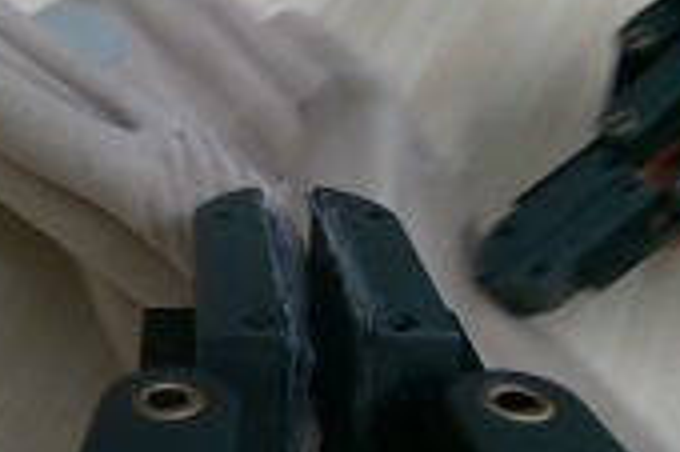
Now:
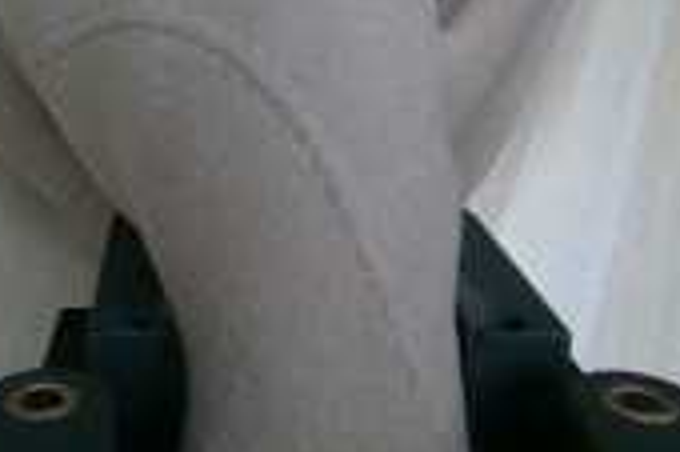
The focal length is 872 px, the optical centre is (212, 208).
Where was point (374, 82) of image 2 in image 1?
hidden
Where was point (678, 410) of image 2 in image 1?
on the gripper
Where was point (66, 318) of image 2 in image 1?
on the gripper
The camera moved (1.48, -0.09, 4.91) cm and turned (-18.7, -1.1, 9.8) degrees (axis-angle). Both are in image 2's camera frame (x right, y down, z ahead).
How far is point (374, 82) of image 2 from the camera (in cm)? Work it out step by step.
Match in image 1: hidden, so can't triangulate
Depth by eye ≈ 8.7 cm
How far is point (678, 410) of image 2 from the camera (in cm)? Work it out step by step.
Match in image 1: it moves with the camera, so can't triangulate
Depth by eye ≈ 7.1 cm
